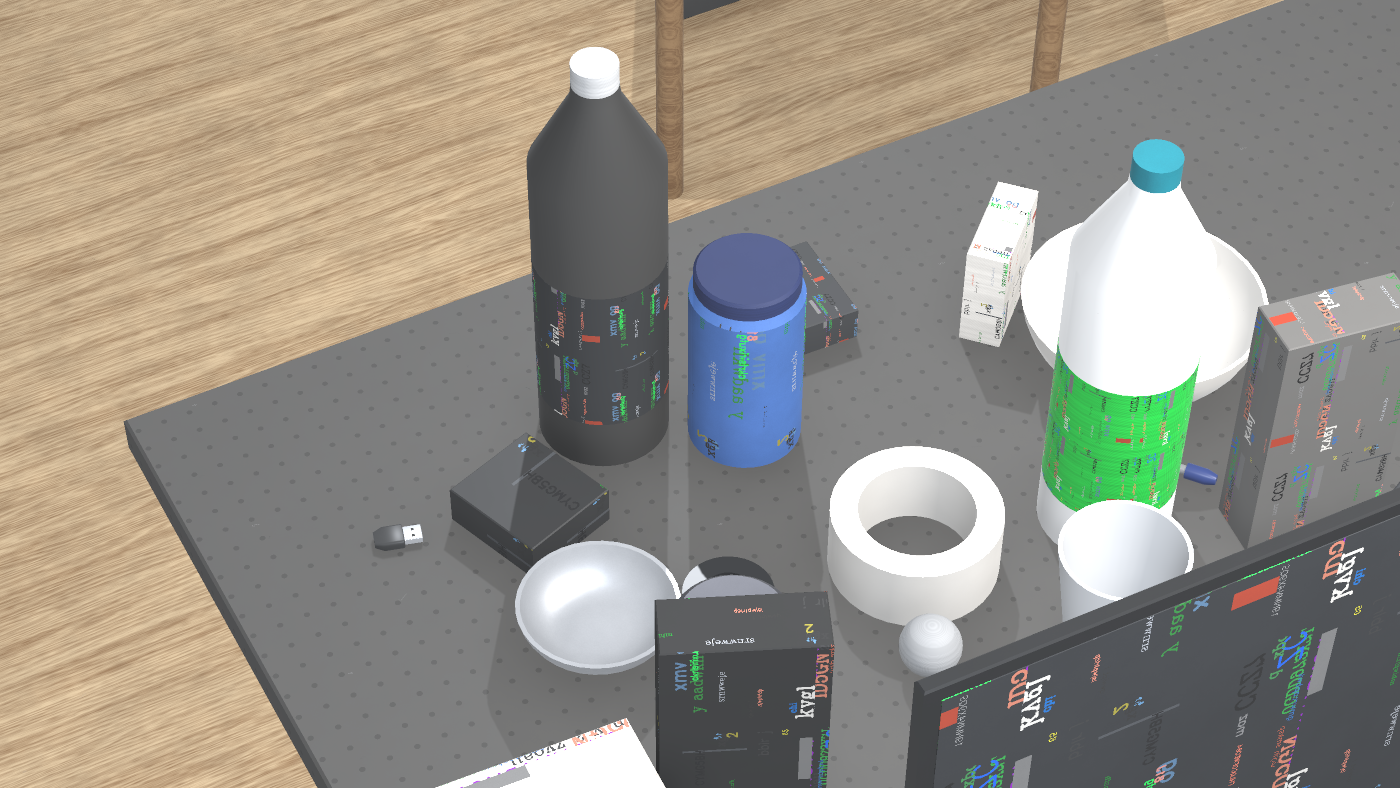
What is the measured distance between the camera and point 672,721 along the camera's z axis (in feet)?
5.459

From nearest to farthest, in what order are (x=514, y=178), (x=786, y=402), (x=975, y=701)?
1. (x=975, y=701)
2. (x=786, y=402)
3. (x=514, y=178)

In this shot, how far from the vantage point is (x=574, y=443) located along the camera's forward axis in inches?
76.87

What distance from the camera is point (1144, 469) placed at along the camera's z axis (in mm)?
1845

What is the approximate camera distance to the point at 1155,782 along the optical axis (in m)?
1.342

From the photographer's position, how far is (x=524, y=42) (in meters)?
3.260

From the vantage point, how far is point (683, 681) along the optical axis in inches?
64.51

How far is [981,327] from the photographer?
2.033 m

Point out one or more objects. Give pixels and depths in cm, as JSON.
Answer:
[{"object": "box", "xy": [1315, 409], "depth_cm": 182.8}]

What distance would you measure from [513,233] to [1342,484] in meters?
1.319

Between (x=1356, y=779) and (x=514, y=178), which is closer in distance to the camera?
(x=1356, y=779)

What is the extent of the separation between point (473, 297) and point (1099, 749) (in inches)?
34.45

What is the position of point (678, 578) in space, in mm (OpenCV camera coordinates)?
(-14, 119, 1895)

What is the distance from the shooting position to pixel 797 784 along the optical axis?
1715mm

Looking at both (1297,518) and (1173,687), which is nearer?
(1173,687)

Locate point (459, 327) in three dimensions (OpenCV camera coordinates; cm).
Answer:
(-16.8, -4.6, 205.3)

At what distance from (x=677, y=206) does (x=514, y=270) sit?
193 mm

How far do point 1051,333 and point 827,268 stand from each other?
0.174 metres
